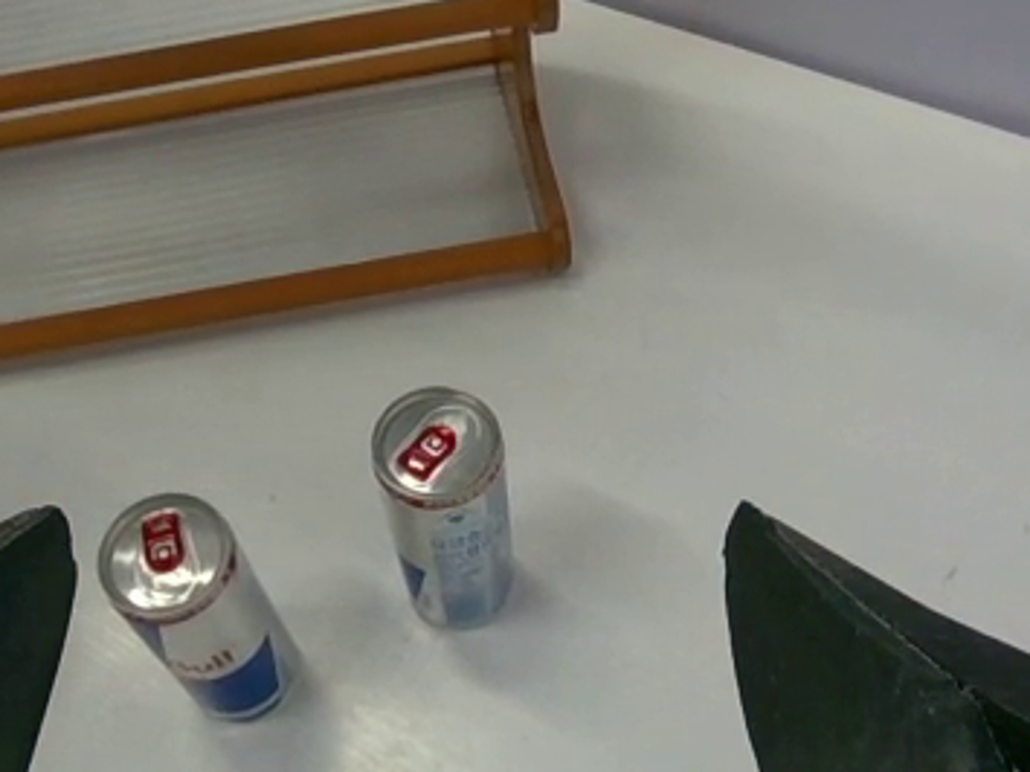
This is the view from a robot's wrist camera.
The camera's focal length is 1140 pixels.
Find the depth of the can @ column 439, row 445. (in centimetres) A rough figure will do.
45 cm

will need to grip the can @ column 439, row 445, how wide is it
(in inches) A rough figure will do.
2 in

